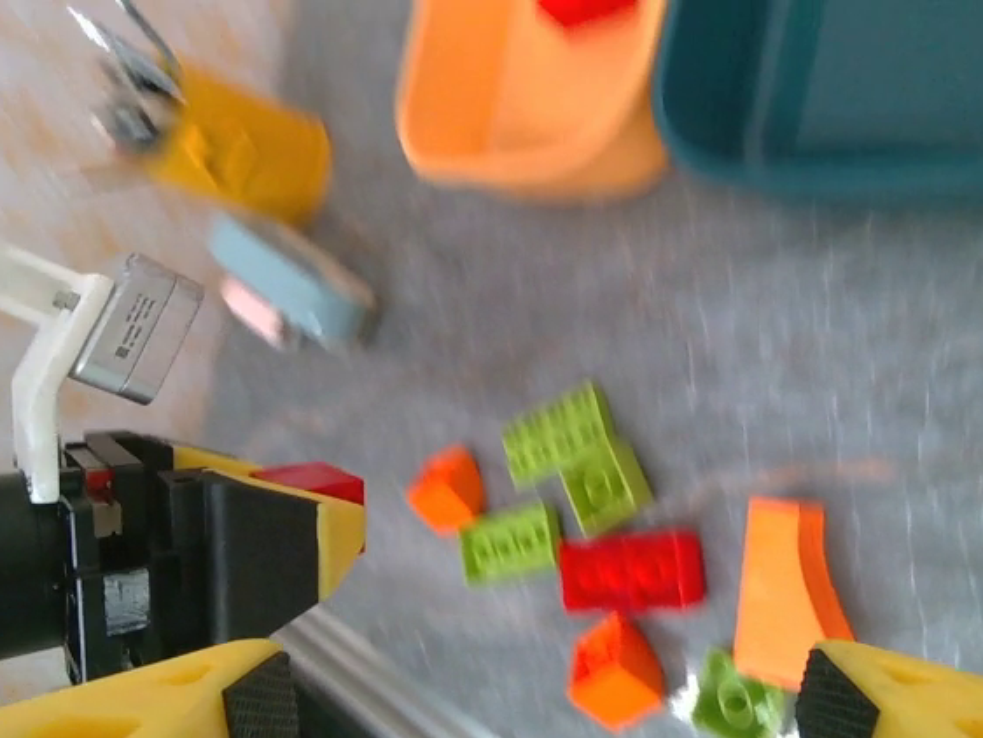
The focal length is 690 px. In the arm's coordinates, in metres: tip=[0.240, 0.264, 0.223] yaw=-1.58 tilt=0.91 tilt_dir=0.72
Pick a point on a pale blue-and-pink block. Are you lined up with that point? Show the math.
Pale blue-and-pink block: pixel (291, 289)
Where the gripper would land, going straight down: (911, 584)
Offset right in the picture: about -0.343 m
Offset up in the picture: about 0.180 m
Picture right, in the arm's axes = (cos(yaw), sin(yaw)) = (cos(-1.58), sin(-1.58)) = (-0.009, -1.000)
Picture up, in the arm's axes = (-sin(yaw), cos(yaw)) = (1.000, -0.009)
Move = offset right * picture right + offset up * picture up = -0.343 * (-0.009, -1.000) + 0.180 * (1.000, -0.009) = (0.183, 0.341) m
Goal = tip + move = (0.240, 0.264) + (0.183, 0.341) = (0.423, 0.605) m
Length of the move = sqrt(0.183^2 + 0.341^2) = 0.387 m
Lined up (within 0.02 m)? 0.387 >= 0.02, so no
